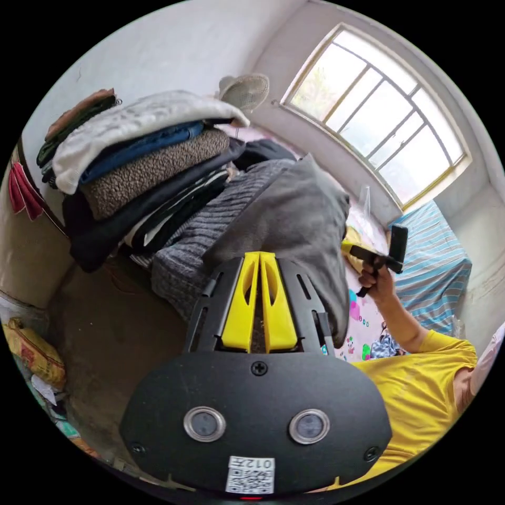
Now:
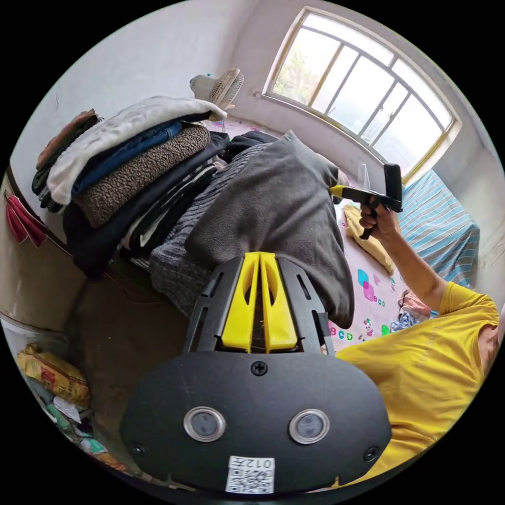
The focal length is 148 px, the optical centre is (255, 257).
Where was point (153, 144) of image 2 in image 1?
[173, 142]
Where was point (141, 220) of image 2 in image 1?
[147, 218]
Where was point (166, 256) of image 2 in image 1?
[177, 263]
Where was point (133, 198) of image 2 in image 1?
[142, 194]
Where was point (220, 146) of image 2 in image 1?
[235, 153]
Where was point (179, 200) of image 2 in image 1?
[188, 202]
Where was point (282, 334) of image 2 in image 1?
moved
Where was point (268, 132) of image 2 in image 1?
[279, 141]
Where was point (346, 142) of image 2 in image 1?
[354, 163]
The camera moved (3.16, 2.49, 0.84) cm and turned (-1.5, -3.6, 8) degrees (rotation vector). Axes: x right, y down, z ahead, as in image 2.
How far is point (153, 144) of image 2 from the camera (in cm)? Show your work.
Same point in image 1: (173, 142)
Lens distortion: too large to triangulate
Depth ~ 20.7 cm
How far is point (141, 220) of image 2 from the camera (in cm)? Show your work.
Same point in image 1: (147, 218)
Lens distortion: too large to triangulate
Depth ~ 26.6 cm
